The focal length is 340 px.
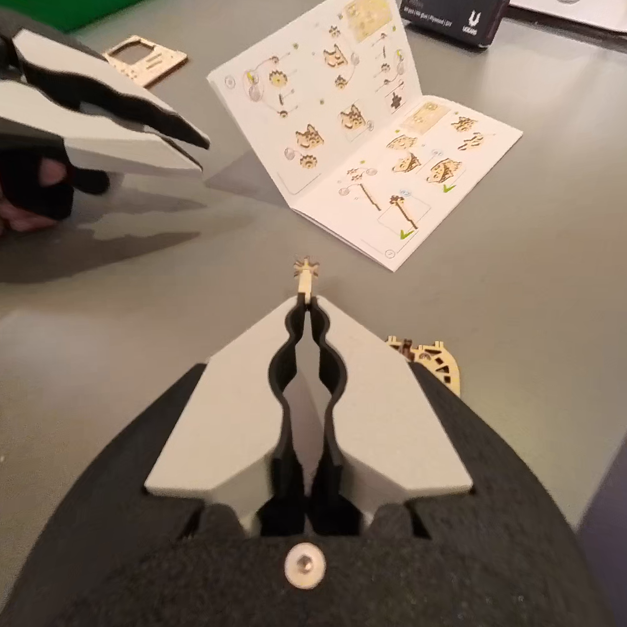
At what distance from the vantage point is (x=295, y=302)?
0.418 feet

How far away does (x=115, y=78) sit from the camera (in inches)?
7.65

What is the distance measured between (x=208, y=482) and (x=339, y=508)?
4.27 inches

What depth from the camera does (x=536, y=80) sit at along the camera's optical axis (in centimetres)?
30.0

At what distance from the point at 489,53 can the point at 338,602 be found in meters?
0.425

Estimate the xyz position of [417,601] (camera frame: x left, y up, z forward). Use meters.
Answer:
(-0.014, -0.039, 0.044)

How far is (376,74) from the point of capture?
269 millimetres

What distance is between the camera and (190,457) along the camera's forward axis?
0.068 meters

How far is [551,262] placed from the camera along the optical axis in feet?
0.683

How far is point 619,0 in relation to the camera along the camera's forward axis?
0.346 meters

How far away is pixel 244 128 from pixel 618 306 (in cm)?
24.5

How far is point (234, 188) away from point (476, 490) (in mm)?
255

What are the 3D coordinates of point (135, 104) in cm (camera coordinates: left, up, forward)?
(10.1, 11.7, 19.7)

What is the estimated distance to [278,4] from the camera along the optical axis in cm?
41.0

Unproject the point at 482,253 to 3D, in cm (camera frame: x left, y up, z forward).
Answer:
(-10.6, 3.7, 21.6)

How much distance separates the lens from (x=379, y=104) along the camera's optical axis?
275 mm

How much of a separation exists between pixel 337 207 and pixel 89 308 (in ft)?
0.584
